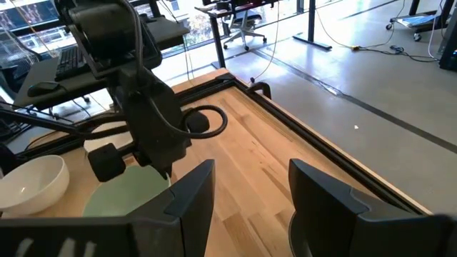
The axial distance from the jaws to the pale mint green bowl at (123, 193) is 288 millimetres.
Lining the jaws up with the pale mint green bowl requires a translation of 228 millimetres left and 225 millimetres down.
